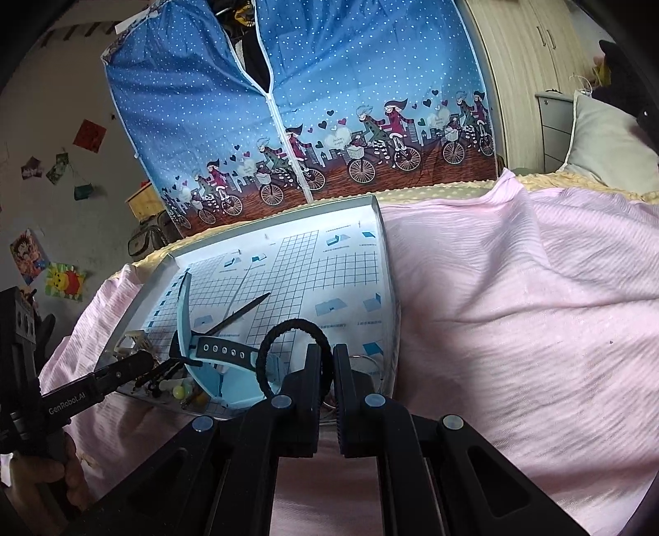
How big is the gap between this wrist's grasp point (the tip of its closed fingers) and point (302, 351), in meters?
0.064

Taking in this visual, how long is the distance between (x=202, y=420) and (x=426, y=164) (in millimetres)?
944

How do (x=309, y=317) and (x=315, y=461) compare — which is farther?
(x=309, y=317)

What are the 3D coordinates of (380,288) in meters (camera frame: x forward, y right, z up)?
(0.215, 0.048, -0.001)

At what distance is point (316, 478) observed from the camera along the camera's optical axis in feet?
0.363

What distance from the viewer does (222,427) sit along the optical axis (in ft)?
0.228

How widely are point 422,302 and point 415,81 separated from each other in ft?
2.685

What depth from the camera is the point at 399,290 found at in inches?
7.53

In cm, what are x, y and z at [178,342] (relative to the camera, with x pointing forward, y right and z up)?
(13.1, -8.8, -3.3)

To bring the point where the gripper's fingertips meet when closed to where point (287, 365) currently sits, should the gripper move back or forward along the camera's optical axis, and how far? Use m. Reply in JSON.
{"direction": "forward", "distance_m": 0.053}

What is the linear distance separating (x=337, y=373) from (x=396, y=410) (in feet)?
0.098

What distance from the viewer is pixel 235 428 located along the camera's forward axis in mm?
70

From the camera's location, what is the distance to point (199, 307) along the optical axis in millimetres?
275

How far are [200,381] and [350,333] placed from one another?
113 mm

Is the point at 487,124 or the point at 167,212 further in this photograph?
the point at 167,212

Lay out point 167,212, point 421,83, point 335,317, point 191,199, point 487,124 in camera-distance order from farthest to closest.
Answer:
point 167,212
point 191,199
point 487,124
point 421,83
point 335,317

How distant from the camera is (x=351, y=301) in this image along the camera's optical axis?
213 millimetres

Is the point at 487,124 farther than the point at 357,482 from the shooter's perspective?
Yes

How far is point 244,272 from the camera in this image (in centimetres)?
30.2

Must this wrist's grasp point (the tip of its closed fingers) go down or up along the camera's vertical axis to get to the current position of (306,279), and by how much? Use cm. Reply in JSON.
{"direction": "up", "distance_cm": 4.4}

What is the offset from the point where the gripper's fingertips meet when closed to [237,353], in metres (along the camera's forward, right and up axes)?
(0.018, -0.056, -0.004)

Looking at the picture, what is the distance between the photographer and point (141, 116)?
736 millimetres

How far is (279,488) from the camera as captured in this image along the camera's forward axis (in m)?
0.110

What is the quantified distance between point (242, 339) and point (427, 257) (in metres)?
0.178

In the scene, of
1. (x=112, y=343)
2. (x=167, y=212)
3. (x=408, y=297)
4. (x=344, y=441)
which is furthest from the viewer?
(x=167, y=212)

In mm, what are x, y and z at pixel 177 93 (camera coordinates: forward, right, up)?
(679, -614, 802)

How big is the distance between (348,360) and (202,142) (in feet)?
3.514
